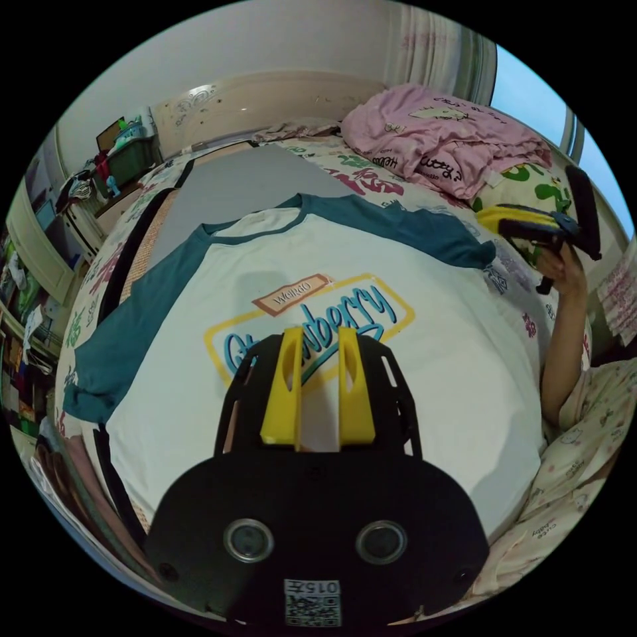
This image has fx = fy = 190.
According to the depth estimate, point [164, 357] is 0.165 m from the camera.
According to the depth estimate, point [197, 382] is 0.155 m from the camera.
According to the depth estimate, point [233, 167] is 0.472 m from the camera.
